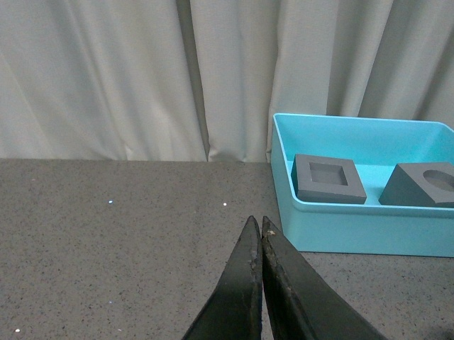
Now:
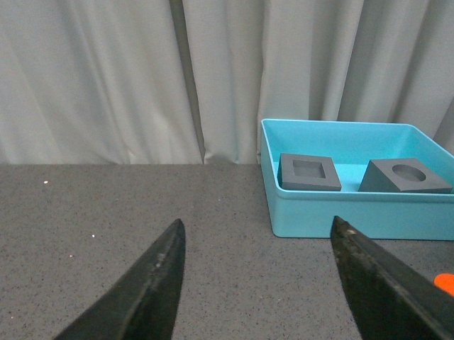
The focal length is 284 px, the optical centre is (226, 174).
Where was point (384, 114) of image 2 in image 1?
[411, 109]
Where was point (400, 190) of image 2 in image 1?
[435, 202]
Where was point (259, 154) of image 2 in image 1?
[269, 152]
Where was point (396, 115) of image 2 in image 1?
[424, 110]
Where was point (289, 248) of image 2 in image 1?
hidden
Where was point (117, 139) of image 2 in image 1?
[112, 133]
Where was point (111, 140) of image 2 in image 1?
[105, 134]
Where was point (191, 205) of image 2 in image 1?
[194, 209]
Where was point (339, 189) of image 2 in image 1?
[364, 200]
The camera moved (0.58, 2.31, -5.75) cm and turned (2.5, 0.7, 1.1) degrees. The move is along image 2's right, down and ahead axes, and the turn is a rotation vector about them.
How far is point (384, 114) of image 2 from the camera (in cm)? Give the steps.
Same point in image 1: (411, 109)
Lens distortion: small
Corrected for the turn = (411, 109) rotated by (-2.5, -0.7, -1.1) degrees = (403, 119)
Parallax in x = 403 - 384 = 19 px
Pixels from centre = 403 - 226 = 177 px
Depth = (focal length * move right - pixels from centre * move ahead) / parallax = (284 * 0.58 - 177 * (-5.75)) / 19 = (164.72 - (-1017.75)) / 19 = 1182.47 / 19 = 62.2 cm
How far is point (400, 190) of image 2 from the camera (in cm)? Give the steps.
Same point in image 1: (435, 202)
Lens distortion: small
Corrected for the turn = (435, 202) rotated by (-2.5, -0.7, -1.1) degrees = (431, 210)
Parallax in x = 431 - 400 = 31 px
Pixels from centre = 431 - 226 = 205 px
Depth = (focal length * move right - pixels from centre * move ahead) / parallax = (284 * 0.58 - 205 * (-5.75)) / 31 = (164.72 - (-1178.75)) / 31 = 1343.47 / 31 = 43.3 cm
